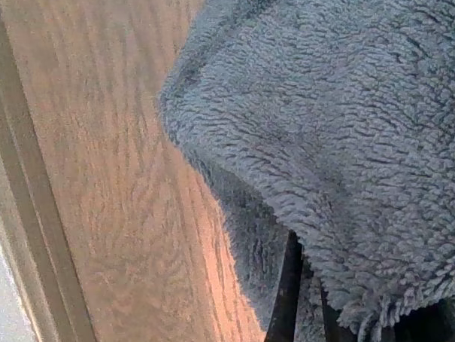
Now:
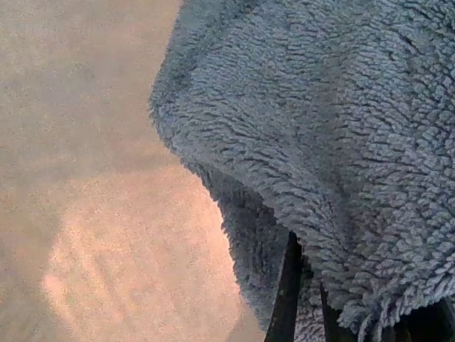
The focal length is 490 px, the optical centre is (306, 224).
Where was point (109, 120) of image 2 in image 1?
hidden
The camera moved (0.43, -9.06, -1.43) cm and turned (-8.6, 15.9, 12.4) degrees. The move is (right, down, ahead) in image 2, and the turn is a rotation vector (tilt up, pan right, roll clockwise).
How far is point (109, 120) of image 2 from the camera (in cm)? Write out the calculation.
Match in image 1: hidden, so can't triangulate
Estimated depth ≈ 41.3 cm
